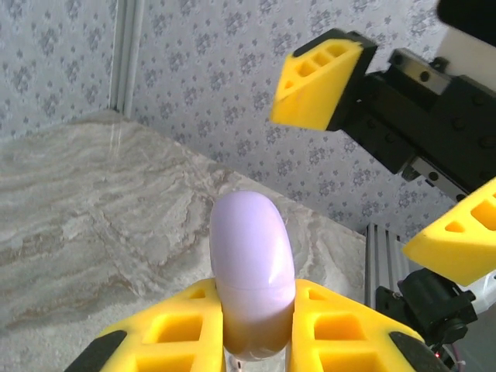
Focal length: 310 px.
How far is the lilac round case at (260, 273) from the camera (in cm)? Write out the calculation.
Physical size ~ 2.0 cm
Edge pixels: (215, 281), (293, 268)
Size in pixels = sqrt((293 - 215)**2 + (281 - 268)**2) = 79 px
Distance = focal length * physical size / size in pixels = 310 * 2.0 / 79 = 7.8 cm
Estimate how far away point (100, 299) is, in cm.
38.3
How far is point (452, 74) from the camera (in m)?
0.17
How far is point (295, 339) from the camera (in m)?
0.06
